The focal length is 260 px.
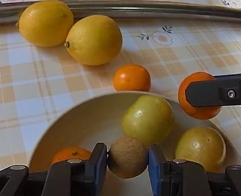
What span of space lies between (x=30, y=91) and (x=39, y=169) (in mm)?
97

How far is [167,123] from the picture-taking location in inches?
8.56

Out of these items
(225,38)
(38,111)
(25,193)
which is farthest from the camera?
(225,38)

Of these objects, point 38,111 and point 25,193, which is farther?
point 38,111

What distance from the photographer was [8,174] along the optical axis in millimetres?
91

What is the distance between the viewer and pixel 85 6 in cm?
32.0

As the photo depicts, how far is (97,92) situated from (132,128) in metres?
0.075

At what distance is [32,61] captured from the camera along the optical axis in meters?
0.277

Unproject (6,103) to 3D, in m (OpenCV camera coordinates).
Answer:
(-0.112, 0.006, 0.237)

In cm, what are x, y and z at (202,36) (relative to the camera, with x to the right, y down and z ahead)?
(13.0, -9.7, 38.9)

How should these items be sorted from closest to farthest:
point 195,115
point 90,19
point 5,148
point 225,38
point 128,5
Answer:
point 195,115 < point 5,148 < point 90,19 < point 128,5 < point 225,38

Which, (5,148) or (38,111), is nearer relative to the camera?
(5,148)

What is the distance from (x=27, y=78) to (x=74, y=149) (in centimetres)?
11.0

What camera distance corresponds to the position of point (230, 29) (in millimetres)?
426

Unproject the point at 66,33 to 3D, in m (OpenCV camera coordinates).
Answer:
(-0.060, -0.070, 0.276)

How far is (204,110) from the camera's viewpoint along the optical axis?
17.8 cm

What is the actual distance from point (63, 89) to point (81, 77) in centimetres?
2.6

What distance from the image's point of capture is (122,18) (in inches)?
13.90

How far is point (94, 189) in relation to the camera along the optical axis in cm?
10.8

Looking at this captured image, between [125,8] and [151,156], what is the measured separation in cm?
26.3

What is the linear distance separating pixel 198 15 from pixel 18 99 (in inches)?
12.16

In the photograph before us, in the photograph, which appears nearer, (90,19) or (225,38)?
(90,19)

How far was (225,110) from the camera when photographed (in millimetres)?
302
